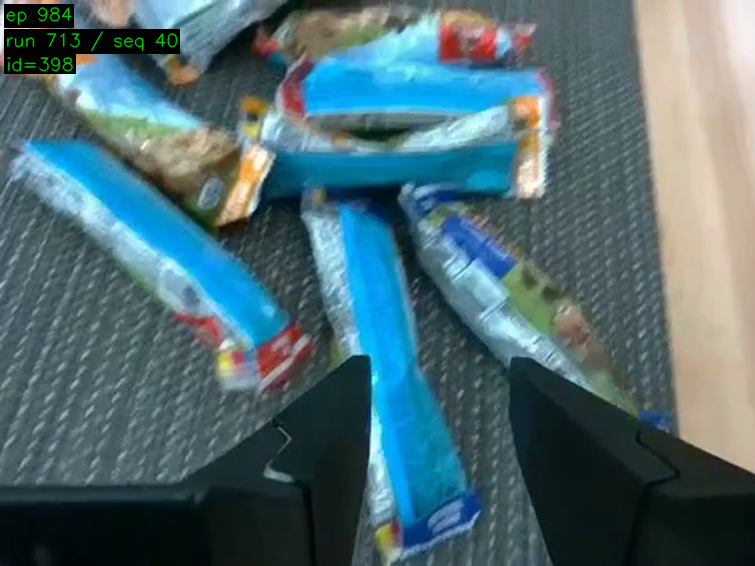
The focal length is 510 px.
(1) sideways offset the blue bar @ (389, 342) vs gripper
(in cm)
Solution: left by 1.2
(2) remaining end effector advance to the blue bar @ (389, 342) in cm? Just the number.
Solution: 6.4
